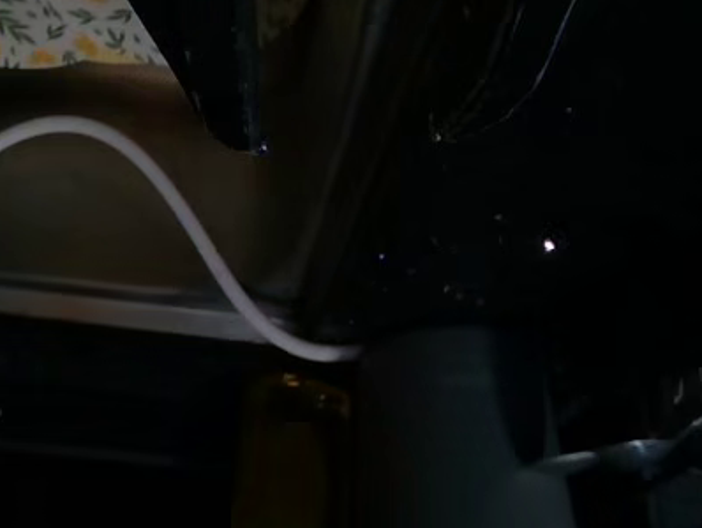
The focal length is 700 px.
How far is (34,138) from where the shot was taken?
467 millimetres

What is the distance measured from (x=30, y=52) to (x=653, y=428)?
1.412ft

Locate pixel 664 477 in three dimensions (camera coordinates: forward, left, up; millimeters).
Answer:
(379, -160, -109)

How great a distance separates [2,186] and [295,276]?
0.706ft

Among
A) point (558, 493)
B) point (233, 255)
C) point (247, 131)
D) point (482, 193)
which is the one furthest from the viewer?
point (233, 255)

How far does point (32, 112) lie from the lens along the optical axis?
46.9 centimetres

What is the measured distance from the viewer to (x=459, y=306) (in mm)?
372

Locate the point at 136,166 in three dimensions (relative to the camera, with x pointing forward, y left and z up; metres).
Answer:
(0.466, 0.147, 0.066)

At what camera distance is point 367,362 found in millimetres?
413

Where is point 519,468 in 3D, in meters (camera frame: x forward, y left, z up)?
(0.357, -0.082, -0.100)

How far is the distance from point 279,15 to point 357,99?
0.553ft

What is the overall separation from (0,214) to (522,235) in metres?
0.341

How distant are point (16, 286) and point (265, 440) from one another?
0.196 m

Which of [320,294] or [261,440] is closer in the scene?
[320,294]

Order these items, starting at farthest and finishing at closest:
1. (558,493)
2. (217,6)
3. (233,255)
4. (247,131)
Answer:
(233,255)
(558,493)
(247,131)
(217,6)

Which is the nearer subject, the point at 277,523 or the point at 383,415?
the point at 383,415

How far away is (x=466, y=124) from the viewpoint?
10.8 centimetres

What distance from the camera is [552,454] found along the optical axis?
1.190ft

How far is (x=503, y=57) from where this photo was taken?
8.8 centimetres

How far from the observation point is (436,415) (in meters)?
0.372

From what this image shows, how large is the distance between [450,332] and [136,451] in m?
0.251

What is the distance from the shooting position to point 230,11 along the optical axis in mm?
76

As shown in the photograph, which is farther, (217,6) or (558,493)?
(558,493)
